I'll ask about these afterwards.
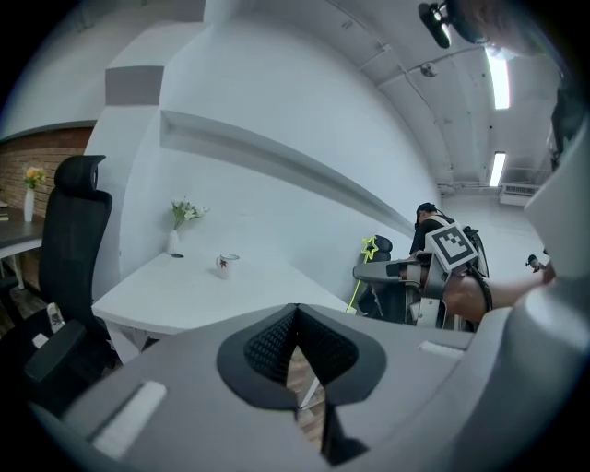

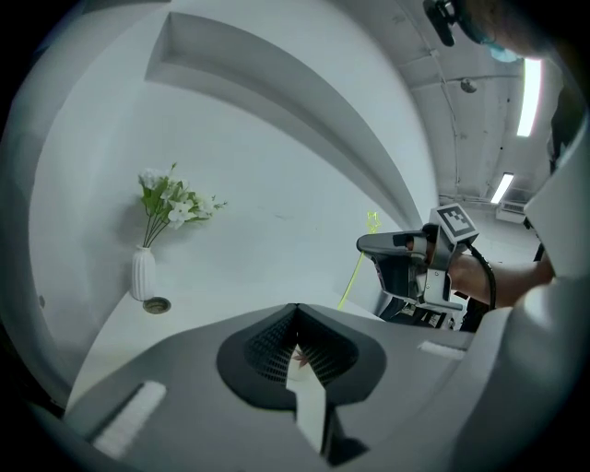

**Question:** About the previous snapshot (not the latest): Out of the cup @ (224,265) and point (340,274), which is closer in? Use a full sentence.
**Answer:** Comparing how far the cup @ (224,265) and point (340,274) are from the camera, the nearer is the cup @ (224,265).

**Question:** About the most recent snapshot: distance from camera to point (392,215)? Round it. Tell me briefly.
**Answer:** The photo places point (392,215) at a depth of 101 cm.

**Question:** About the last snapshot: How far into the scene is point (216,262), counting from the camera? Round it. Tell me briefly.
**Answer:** The photo places point (216,262) at a depth of 37 cm.

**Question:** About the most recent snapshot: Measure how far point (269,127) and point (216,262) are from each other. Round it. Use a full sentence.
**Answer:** The actual distance between point (269,127) and point (216,262) is close to 46 cm.

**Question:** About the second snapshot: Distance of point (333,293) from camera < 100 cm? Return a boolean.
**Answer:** True

